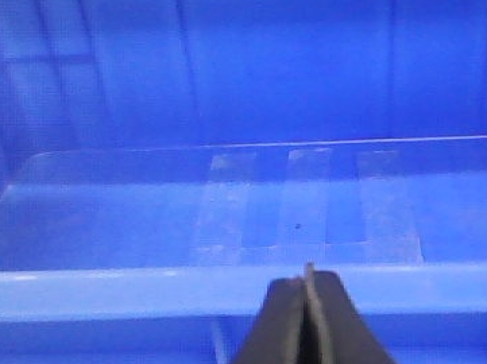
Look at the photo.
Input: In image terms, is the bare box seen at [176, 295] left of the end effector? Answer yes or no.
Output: yes
